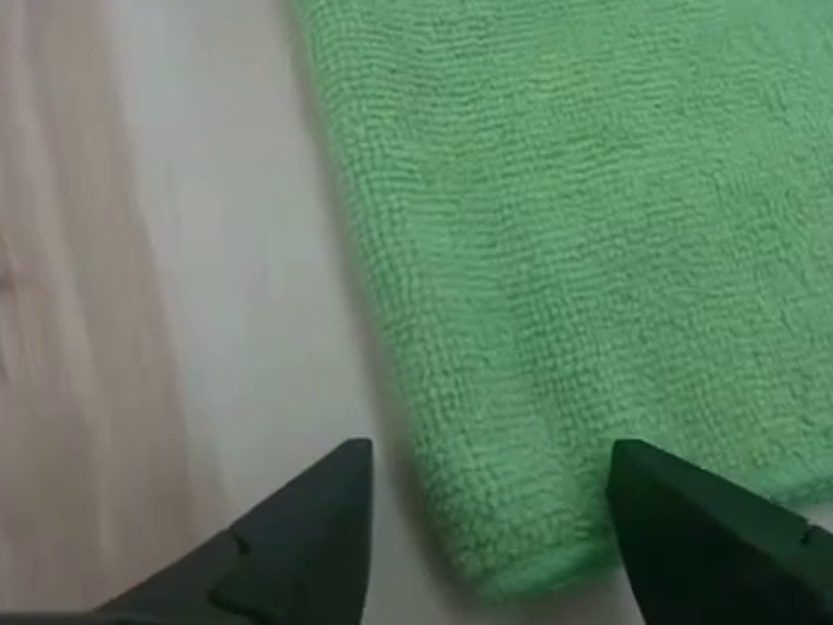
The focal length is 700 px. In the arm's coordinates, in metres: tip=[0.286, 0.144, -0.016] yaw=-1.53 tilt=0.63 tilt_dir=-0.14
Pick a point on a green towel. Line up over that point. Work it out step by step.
Green towel: pixel (730, 167)
Where the gripper would land: (493, 462)
Error right in the image ≈ 0.045 m
Error up in the image ≈ 0.053 m
Image right, in the arm's axes = (cos(yaw), sin(yaw)) = (cos(-1.53), sin(-1.53)) = (0.041, -0.999)
Image up, in the arm's axes = (-sin(yaw), cos(yaw)) = (0.999, 0.041)
Move = error right · image right + error up · image up = 0.045 · (0.041, -0.999) + 0.053 · (0.999, 0.041) = (0.055, -0.043) m
New position = tip + move = (0.286, 0.144) + (0.055, -0.043) = (0.341, 0.101) m
Length of the move = √(0.055² + (-0.043)²) = 0.070 m
Lined up already (within 0.02 m)? 0.070 ≥ 0.02, so no
